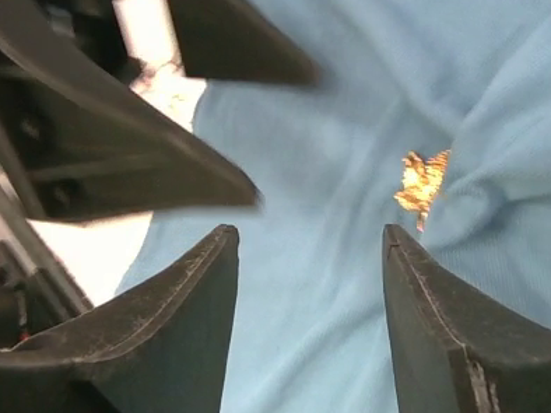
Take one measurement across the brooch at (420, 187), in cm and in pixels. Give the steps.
Real size ≈ 1.9 cm
Edges: (401, 182), (438, 192)
Size in pixels = √((438 - 401)² + (192 - 182)²) = 38 px
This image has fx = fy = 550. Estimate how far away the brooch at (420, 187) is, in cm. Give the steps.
Depth = focal length × real size / size in pixels = 550 × 1.9 / 38 = 27.5 cm
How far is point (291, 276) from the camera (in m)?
0.32
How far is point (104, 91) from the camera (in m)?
0.18
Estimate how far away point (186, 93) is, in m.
0.39
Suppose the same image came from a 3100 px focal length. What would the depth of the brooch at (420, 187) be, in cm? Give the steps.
Depth = focal length × real size / size in pixels = 3100 × 1.9 / 38 = 155.0 cm
